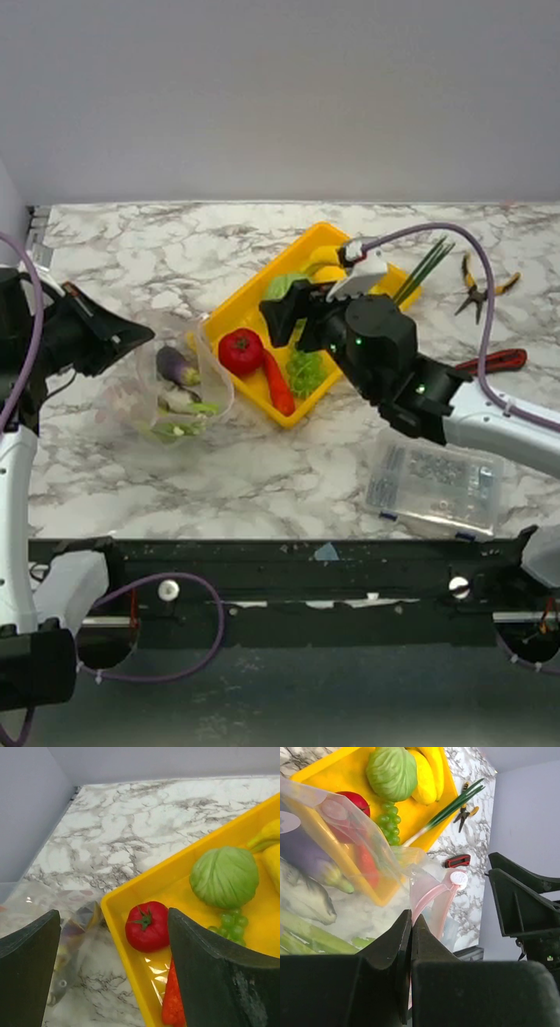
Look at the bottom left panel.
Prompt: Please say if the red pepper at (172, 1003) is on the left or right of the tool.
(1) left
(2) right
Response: 2

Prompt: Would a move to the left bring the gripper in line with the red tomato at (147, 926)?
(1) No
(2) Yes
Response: 1

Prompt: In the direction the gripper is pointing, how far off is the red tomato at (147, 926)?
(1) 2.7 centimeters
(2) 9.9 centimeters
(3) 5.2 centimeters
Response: 2

